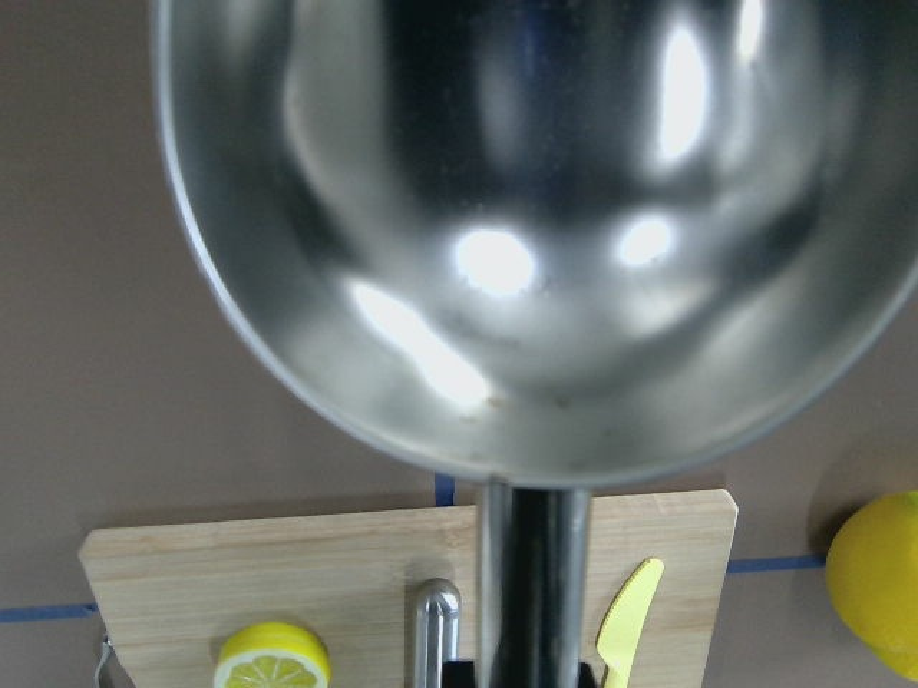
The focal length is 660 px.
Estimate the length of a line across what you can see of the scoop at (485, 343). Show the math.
Real size ≈ 10.3 cm
Opposite edges: (248, 343), (871, 343)
Size in the image = 871 − 248 = 623 px
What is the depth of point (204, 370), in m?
0.299
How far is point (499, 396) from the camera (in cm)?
12.1
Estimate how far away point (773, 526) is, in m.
0.369
